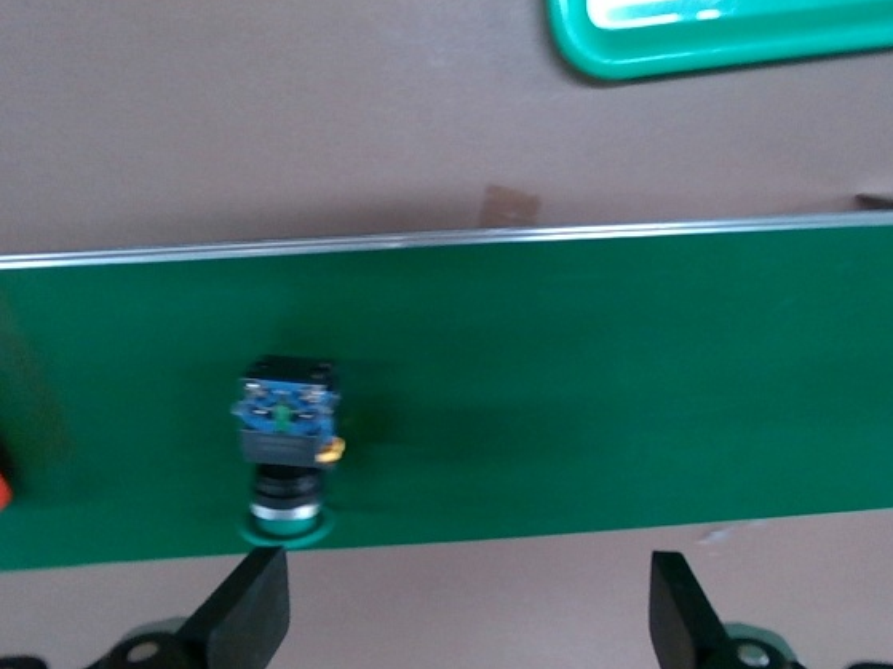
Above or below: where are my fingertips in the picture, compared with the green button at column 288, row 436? below
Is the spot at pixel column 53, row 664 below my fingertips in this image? yes
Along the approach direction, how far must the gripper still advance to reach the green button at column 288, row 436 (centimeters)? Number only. 8.5
